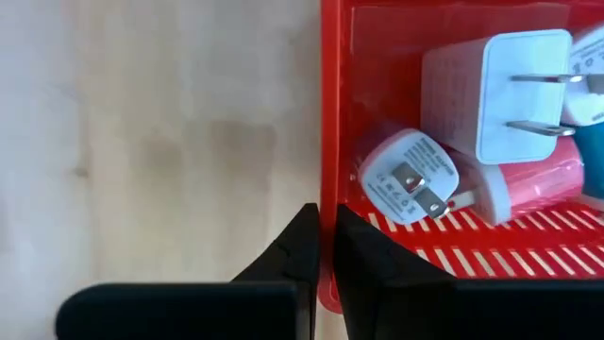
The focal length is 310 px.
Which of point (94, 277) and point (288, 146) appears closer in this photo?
point (288, 146)

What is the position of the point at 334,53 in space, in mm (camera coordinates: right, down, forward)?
(9, -29, 78)

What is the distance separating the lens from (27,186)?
0.511 ft

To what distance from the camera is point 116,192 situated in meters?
0.15

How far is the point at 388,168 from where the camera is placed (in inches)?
4.15

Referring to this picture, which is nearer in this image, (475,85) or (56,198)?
(475,85)

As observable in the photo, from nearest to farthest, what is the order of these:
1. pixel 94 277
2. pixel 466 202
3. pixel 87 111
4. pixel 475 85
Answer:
pixel 475 85 → pixel 466 202 → pixel 87 111 → pixel 94 277

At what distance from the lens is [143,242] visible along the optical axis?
0.16m

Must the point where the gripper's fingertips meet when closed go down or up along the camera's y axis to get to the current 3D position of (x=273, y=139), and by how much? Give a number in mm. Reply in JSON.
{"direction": "up", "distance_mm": 32}

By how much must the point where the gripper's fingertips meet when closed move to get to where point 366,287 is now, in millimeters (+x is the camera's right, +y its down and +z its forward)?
(4, 7, -43)

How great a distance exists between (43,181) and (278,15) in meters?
0.14

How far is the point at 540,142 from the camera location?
0.10 m

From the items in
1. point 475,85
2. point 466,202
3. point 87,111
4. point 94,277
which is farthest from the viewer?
point 94,277

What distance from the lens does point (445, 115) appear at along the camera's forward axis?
114mm

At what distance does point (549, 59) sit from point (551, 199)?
0.168 ft

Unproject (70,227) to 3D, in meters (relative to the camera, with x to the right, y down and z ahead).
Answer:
(-0.122, 0.032, 0.162)

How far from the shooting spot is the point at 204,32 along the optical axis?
0.13m

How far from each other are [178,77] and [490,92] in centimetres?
12.2

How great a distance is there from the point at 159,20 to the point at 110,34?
0.02 metres

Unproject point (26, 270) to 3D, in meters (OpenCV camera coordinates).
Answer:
(-0.153, 0.058, 0.171)

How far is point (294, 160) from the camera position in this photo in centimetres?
14.8

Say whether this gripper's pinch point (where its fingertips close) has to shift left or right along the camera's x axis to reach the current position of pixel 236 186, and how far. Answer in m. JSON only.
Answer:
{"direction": "left", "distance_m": 0.042}

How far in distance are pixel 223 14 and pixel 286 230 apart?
99 millimetres

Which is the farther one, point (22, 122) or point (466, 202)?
point (22, 122)

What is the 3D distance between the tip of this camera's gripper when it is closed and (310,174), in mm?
44

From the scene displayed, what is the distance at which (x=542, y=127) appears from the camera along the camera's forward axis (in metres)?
0.09

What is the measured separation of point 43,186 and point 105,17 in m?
0.09
